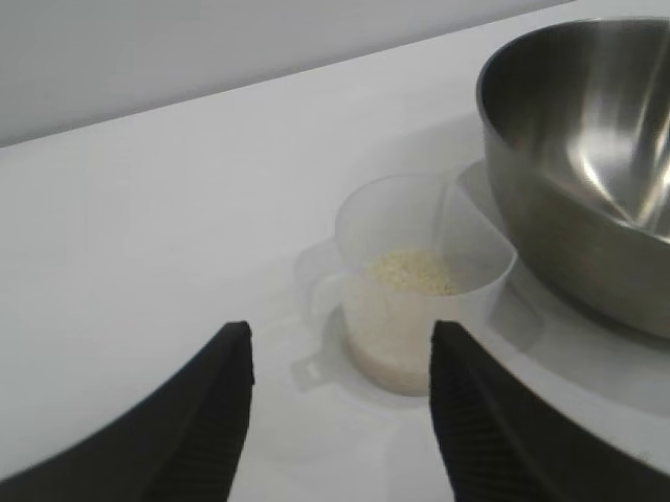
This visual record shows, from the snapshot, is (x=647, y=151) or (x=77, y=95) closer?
(x=647, y=151)

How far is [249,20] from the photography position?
0.446 m

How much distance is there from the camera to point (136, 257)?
1.023 ft

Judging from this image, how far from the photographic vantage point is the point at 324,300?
0.285 m

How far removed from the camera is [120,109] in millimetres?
441

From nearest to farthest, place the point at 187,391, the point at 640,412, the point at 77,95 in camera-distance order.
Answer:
the point at 187,391 → the point at 640,412 → the point at 77,95

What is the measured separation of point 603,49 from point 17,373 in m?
0.363

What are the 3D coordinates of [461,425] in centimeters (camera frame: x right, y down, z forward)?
(2.1, 3.4, 9.7)

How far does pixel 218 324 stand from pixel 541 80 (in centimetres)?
23.0

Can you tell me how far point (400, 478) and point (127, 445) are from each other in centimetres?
16.6

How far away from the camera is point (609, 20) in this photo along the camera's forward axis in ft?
1.056

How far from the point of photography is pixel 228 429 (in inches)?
4.02

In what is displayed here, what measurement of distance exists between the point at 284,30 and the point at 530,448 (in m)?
0.452

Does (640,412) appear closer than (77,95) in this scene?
Yes

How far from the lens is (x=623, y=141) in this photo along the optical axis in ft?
1.117

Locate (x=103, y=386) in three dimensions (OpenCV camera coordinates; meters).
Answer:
(-0.109, 0.068, 0.249)

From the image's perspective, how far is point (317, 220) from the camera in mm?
336

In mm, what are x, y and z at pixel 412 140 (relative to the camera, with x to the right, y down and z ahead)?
(53, -72, 402)

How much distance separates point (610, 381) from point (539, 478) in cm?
21.0

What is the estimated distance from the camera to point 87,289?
0.967 feet

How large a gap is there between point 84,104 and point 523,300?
1.168ft

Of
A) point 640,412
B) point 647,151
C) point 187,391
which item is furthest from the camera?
point 647,151
